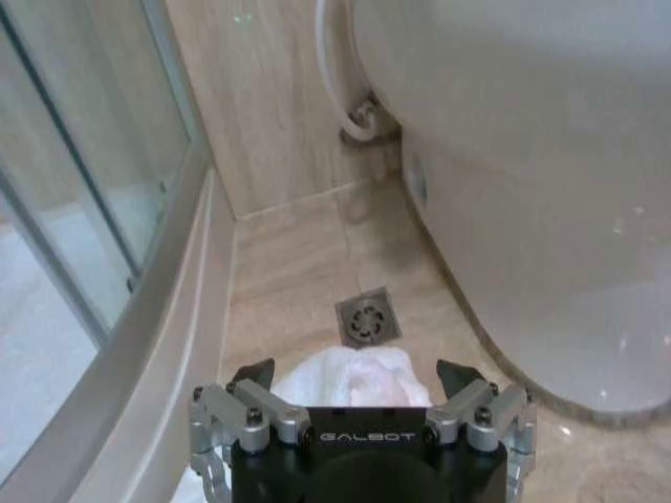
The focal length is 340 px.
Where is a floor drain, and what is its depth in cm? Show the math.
Location: (367, 316)
Endpoints: (338, 329), (393, 311)
Size in pixels = sqrt((393 - 338)**2 + (329 - 311)**2) = 58 px
Real size ~ 9.2 cm
Depth = focal length * real size / size in pixels = 340 * 9.2 / 58 = 53.9 cm
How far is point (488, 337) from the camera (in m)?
0.489
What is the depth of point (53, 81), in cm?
36.8
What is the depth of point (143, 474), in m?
0.402
